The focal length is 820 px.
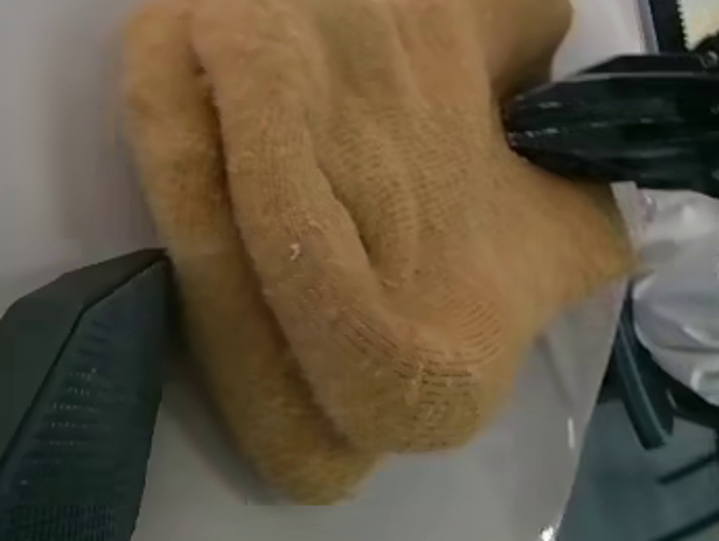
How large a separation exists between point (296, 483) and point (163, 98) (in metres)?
0.05

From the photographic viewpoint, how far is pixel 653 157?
21.4 centimetres

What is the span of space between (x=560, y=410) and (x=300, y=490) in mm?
116

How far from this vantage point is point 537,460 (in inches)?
7.31

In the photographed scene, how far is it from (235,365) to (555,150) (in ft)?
0.42

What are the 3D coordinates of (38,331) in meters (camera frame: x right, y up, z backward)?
(-0.029, -0.006, -0.076)

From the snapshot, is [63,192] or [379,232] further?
[379,232]

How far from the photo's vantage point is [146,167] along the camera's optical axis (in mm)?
95

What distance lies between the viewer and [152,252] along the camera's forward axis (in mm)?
94

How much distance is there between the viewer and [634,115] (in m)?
0.21

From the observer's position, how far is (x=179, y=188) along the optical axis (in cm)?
9.5

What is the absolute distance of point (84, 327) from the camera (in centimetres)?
7.6

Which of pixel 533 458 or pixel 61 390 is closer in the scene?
pixel 61 390

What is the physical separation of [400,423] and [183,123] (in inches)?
1.76

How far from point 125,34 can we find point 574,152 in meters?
0.13

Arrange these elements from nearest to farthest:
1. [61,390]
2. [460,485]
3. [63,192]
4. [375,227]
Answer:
[61,390] → [63,192] → [375,227] → [460,485]

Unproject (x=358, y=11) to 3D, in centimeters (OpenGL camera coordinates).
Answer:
(0.0, 3.7, -11.6)

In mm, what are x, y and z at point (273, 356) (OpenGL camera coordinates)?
(-10, -10, -99)

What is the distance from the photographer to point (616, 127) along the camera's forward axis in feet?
0.68

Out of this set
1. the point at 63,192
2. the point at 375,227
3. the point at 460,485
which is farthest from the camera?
the point at 460,485

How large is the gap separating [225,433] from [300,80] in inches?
1.74

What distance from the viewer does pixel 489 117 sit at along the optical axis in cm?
17.8
